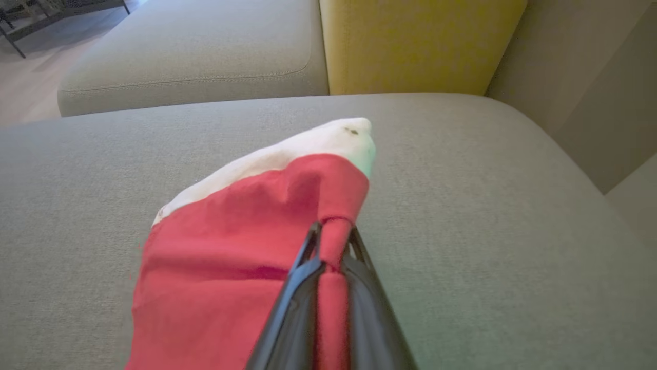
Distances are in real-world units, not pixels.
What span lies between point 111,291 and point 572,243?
36.7 centimetres

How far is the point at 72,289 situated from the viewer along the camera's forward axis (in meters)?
0.186

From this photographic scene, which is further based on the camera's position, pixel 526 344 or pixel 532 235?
pixel 532 235

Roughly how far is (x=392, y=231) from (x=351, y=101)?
19.6 cm

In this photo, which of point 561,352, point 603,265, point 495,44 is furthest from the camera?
point 495,44

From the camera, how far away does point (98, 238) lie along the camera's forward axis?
8.28 inches

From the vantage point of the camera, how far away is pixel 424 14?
1.256 ft

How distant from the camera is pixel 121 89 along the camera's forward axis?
1.547 feet

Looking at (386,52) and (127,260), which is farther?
(386,52)

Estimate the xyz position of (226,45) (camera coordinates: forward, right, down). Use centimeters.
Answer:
(48.8, -20.1, -31.2)

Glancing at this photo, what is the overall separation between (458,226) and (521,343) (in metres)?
0.090

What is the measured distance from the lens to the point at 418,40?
16.30 inches

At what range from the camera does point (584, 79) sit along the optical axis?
345mm

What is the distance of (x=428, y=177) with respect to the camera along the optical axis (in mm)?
244

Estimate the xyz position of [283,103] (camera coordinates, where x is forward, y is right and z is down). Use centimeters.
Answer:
(32.7, -5.9, -13.2)

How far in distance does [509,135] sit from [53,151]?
53.7cm

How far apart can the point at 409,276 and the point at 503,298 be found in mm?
68

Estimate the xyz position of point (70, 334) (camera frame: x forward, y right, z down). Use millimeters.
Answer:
(169, -183, 91)

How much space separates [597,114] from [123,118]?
658 mm

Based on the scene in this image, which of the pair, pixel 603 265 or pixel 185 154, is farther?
pixel 185 154

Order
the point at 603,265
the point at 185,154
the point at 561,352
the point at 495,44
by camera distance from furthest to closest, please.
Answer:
the point at 495,44, the point at 185,154, the point at 603,265, the point at 561,352

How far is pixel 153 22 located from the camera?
0.572 meters

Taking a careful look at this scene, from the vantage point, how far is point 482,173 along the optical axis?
0.246 meters
